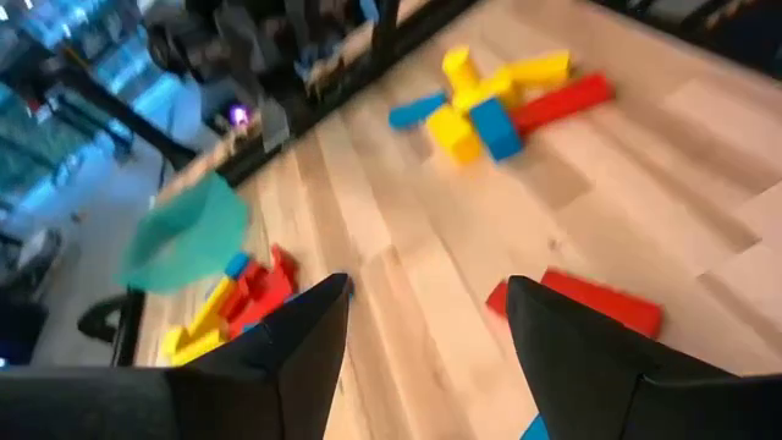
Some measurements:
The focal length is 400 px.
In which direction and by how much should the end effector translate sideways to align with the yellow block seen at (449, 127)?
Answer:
4.5 centimetres right.
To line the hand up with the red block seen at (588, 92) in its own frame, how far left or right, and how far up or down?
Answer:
16.5 centimetres right; 4.6 centimetres up.
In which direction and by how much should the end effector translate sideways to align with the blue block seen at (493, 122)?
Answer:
8.3 centimetres right.
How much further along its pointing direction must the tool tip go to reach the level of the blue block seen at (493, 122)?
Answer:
About 29.1 centimetres.
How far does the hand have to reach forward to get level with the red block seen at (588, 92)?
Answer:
About 28.1 centimetres.
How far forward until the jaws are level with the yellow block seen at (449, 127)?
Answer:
About 32.1 centimetres.
